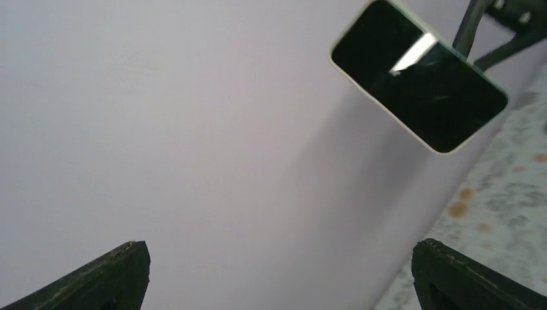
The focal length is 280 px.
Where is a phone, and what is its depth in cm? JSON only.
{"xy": [411, 72], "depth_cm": 25.3}
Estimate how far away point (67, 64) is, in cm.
41.9
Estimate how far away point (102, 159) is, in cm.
44.2
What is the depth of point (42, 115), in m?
0.41
